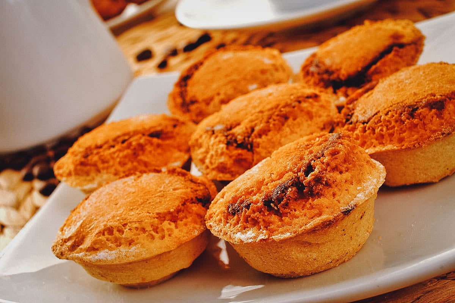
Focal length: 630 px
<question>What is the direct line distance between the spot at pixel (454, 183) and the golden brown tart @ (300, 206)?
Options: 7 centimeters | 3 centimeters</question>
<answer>7 centimeters</answer>
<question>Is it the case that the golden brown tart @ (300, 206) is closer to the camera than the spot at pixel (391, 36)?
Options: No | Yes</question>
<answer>Yes</answer>
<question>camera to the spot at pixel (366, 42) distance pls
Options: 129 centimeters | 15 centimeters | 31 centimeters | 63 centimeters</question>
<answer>31 centimeters</answer>
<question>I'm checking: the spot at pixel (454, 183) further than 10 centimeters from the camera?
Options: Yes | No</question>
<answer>Yes</answer>
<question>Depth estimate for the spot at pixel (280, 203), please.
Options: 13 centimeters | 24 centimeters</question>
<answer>24 centimeters</answer>
